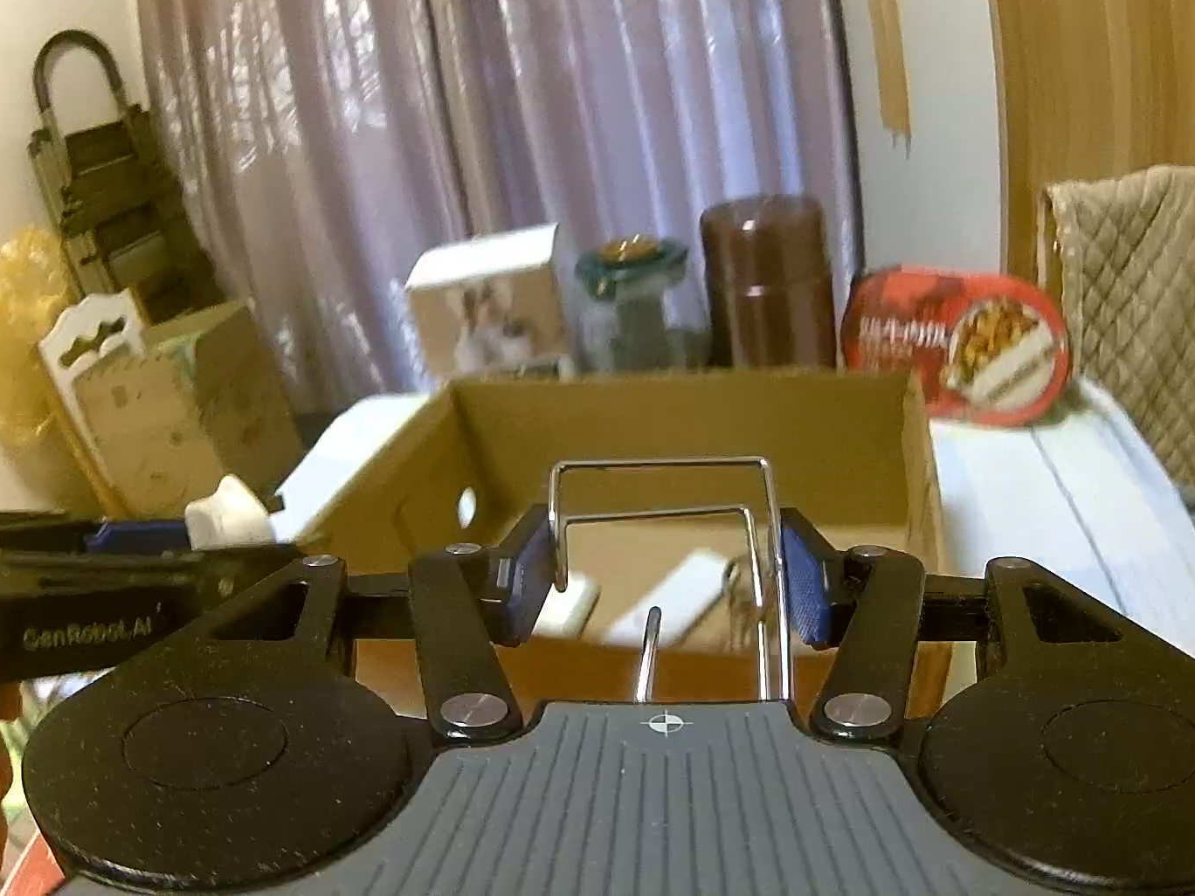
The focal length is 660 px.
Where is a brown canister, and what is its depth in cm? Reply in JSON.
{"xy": [765, 243], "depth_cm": 51.4}
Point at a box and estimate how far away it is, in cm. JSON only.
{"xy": [484, 299], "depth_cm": 53.5}
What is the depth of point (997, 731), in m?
0.050
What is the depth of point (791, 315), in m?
0.537
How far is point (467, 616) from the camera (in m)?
0.077
